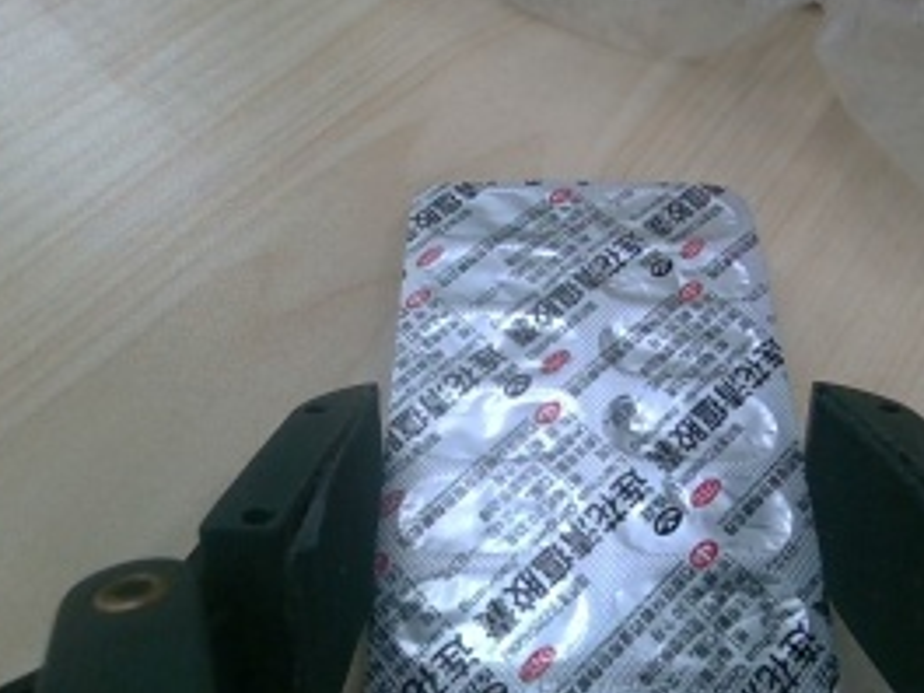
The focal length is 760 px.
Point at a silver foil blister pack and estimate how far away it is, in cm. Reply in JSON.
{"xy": [600, 593], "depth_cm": 9.4}
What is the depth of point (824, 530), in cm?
8.7
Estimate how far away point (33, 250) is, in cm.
13.3
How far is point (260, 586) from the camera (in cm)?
6.5
